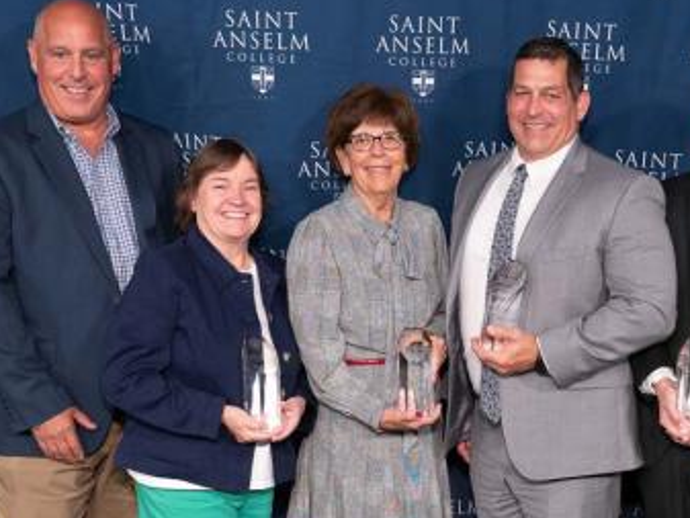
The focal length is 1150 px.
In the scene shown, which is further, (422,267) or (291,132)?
(291,132)

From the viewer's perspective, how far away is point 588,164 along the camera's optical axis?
8.41ft

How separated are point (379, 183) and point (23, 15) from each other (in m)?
1.25

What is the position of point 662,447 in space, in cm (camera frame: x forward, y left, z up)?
(253, -72, -43)

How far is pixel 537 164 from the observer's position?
8.56 ft

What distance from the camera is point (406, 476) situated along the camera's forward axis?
8.65 ft

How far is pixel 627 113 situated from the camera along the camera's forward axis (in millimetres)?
3172

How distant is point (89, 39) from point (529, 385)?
124 centimetres

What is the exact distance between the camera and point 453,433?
274 cm

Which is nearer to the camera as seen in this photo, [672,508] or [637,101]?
[672,508]

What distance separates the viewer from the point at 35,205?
2.70 m

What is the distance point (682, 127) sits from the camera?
10.4ft

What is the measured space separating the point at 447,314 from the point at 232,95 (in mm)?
970

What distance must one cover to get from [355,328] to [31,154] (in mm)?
812

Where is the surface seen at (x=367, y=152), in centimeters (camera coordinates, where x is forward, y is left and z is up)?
(259, -6, 23)

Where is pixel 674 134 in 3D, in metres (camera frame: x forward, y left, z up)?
(3.16, -0.92, 0.35)

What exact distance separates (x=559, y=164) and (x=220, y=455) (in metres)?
0.98

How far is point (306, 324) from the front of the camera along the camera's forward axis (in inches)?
101

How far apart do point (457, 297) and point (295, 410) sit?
47 centimetres

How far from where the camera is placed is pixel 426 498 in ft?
8.70
